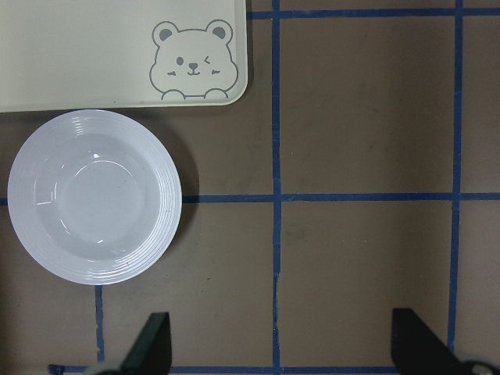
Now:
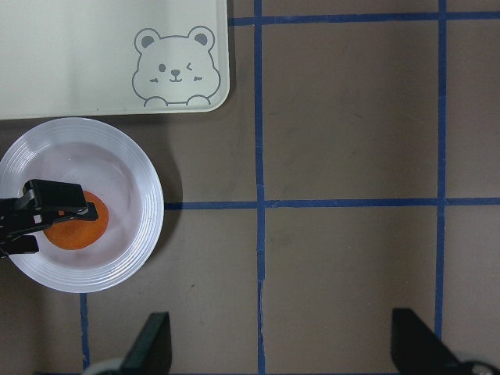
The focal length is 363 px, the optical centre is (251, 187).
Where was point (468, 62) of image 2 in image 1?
[484, 58]
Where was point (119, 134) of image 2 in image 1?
[138, 127]
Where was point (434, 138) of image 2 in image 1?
[450, 133]
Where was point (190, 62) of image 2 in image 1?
[208, 55]
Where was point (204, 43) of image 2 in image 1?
[222, 36]
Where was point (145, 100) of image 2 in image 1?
[163, 93]
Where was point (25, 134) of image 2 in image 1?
[43, 126]
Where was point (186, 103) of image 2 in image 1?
[203, 96]
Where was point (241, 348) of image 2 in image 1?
[256, 341]
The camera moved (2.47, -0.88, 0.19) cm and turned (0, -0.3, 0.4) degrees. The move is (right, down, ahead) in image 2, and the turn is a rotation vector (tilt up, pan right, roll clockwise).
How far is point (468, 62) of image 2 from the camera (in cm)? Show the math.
Match in image 1: (484, 58)
Lens distortion: small
Corrected for the turn = (484, 58) rotated by (0, 0.3, -0.4) degrees = (486, 56)
Shift in x = 486 - 468 = 18 px
Pixels from centre = 486 - 251 = 235 px
Depth = (focal length * move right - pixels from centre * move ahead) / shift = (363 * 2.47 - 235 * 0.19) / 18 = (896.61 - 44.65) / 18 = 851.96 / 18 = 47.3 cm
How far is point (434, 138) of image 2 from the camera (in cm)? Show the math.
Match in image 1: (450, 133)
Lens distortion: small
Corrected for the turn = (450, 133) rotated by (0, 0.3, -0.4) degrees = (452, 131)
Shift in x = 452 - 434 = 18 px
Pixels from centre = 452 - 251 = 201 px
Depth = (focal length * move right - pixels from centre * move ahead) / shift = (363 * 2.47 - 201 * 0.19) / 18 = (896.61 - 38.19) / 18 = 858.42 / 18 = 47.7 cm
